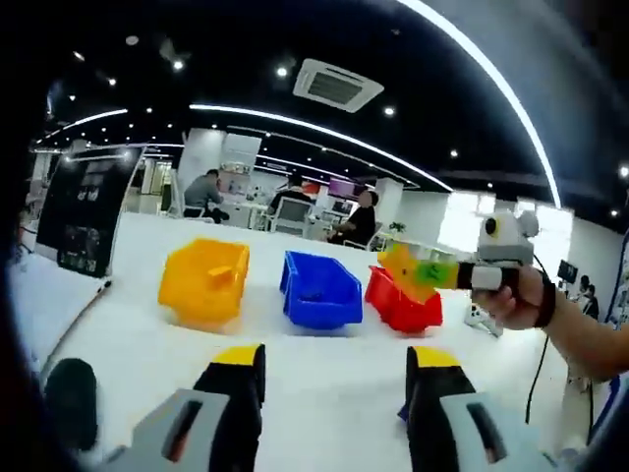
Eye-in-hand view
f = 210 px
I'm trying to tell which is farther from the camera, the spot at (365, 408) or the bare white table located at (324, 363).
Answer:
bare white table located at (324, 363)
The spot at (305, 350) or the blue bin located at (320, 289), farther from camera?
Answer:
blue bin located at (320, 289)
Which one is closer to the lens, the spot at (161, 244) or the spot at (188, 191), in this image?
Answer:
spot at (161, 244)
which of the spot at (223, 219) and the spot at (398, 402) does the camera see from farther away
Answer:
spot at (223, 219)
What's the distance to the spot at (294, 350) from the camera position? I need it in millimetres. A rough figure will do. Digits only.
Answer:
240
